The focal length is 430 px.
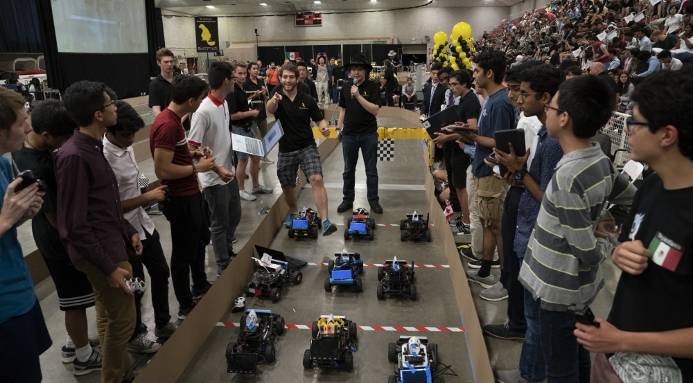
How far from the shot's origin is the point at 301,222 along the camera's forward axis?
4.82m

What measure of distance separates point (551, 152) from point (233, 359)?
2294 mm

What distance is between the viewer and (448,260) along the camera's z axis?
4359 mm

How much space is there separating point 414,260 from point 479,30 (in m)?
27.4

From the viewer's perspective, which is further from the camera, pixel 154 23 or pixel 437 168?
pixel 154 23

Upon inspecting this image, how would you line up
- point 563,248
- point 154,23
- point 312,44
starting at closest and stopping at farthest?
point 563,248
point 154,23
point 312,44

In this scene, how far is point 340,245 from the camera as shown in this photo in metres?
4.79

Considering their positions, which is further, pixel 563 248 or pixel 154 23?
pixel 154 23

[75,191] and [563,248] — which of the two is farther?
[75,191]

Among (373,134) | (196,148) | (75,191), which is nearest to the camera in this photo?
(75,191)

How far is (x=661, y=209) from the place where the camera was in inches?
45.4

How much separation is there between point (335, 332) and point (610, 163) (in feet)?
6.56

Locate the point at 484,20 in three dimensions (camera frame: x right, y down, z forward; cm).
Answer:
(886, -1103, 2802)

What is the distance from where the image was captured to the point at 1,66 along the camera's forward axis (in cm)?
1738

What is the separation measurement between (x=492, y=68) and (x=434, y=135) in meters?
0.98

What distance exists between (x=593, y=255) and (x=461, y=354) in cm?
163

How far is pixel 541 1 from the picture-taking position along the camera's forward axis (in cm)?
2308

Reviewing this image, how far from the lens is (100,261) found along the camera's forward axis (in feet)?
6.86

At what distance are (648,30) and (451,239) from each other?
7.09 m

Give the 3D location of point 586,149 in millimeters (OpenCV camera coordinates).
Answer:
(920, -162, 1666)

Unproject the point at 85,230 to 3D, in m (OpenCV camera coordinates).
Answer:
(-1.23, 0.18, 2.04)

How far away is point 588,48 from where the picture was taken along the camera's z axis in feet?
28.7

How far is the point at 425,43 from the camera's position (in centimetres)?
2820
